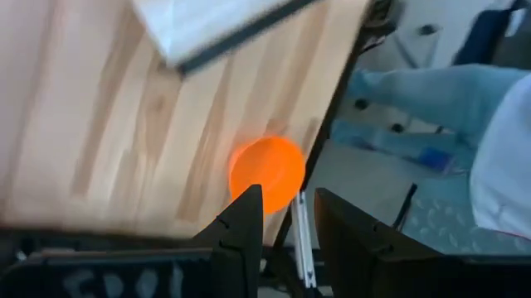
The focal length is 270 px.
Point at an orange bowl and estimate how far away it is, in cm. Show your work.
Location: (266, 164)
Opposite edges: (266, 136), (266, 213)
Size in the image = 213 - 136 = 77 px
Physical size ≈ 11.7 cm
Distance from the camera = focal length × physical size / size in the image = 270 × 11.7 / 77 = 41.0 cm
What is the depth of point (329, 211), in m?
0.086
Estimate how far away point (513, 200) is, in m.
0.638
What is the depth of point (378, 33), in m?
0.412
